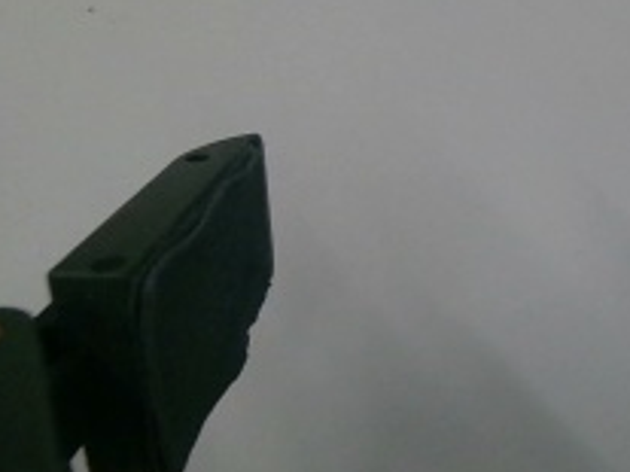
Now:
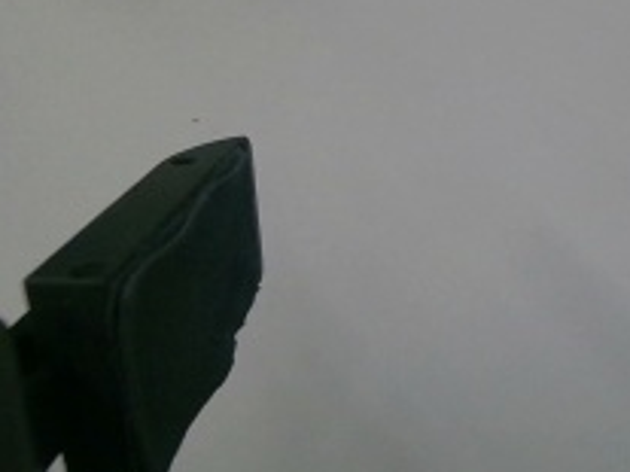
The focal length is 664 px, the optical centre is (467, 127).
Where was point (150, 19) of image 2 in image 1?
out of view
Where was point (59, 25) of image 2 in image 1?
out of view
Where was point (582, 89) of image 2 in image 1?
out of view
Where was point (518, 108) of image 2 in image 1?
[479, 9]
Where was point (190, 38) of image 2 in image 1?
out of view
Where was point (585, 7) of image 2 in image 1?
out of view
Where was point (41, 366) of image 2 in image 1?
on the gripper
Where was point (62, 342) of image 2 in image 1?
on the gripper
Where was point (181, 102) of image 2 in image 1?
out of view
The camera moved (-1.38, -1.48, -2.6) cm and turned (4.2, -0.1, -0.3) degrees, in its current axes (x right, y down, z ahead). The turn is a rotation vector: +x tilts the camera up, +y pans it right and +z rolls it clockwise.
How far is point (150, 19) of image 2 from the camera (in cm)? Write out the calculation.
In image 1: out of view, so can't triangulate
Depth: about 23.3 cm
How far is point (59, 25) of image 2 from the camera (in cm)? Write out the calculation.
In image 1: out of view, so can't triangulate
Depth: about 22.3 cm
